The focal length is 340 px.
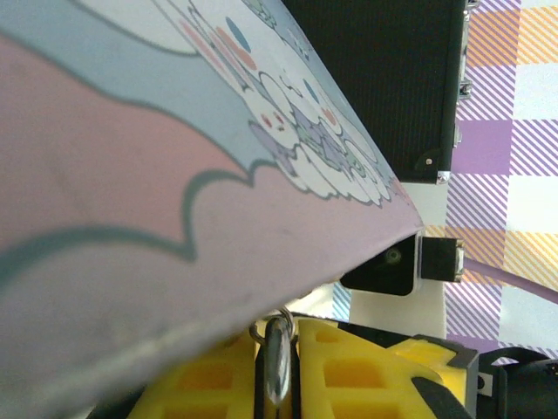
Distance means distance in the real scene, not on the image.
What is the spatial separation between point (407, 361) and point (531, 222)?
1.936ft

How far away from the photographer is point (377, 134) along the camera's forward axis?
1.236 feet

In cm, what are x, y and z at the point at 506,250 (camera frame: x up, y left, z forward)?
(-6.2, -36.6, 53.5)

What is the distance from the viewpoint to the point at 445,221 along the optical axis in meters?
0.56

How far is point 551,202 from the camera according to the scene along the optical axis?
519 millimetres

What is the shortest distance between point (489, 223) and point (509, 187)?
6.4 centimetres

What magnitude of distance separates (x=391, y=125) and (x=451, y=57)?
3.42 inches

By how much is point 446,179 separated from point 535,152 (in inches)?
11.00

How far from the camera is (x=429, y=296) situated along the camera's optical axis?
0.596 feet

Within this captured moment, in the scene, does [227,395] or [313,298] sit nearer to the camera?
[227,395]

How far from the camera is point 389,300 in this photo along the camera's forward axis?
19.4 cm

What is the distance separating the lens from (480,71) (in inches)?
21.74

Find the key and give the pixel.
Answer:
(276,374)

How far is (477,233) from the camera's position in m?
0.55

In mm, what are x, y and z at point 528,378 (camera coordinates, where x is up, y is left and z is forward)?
(-95, -145, 193)

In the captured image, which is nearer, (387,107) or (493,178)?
(387,107)

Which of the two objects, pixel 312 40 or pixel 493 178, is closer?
pixel 312 40

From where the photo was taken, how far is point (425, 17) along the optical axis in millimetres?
349
